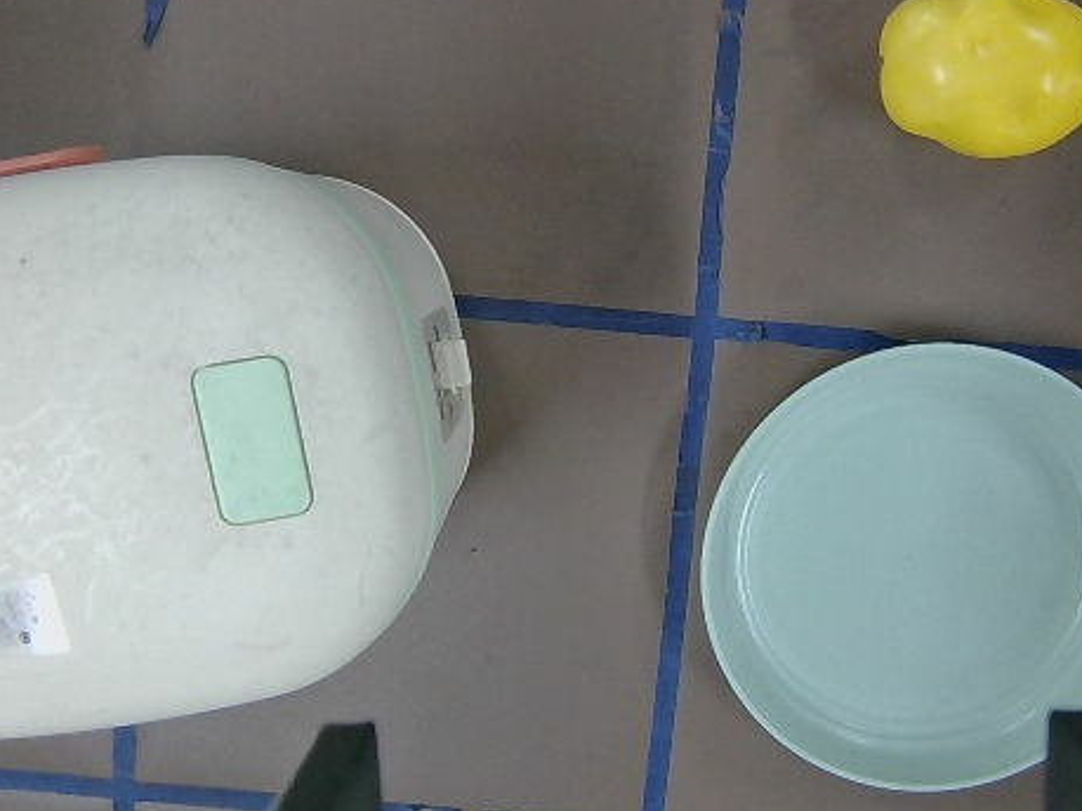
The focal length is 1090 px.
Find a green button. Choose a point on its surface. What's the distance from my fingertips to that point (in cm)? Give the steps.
Where the fingertips would meet: pixel (708, 746), depth ≈ 16.0 cm
Green button: pixel (246, 401), depth ≈ 29.5 cm
Forward = object depth − fingertip depth = 29.5 − 16.0 = 13.5 cm
Right of the fingertips ≈ -11.6 cm
Down from the fingertips ≈ -4.2 cm
Total distance = √(forward² + right² + down²) = √(13.5² + (-11.6)² + (-4.2)²) = 18.3 cm
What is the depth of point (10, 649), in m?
0.300
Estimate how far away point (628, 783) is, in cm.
50.7
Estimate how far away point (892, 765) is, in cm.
49.0
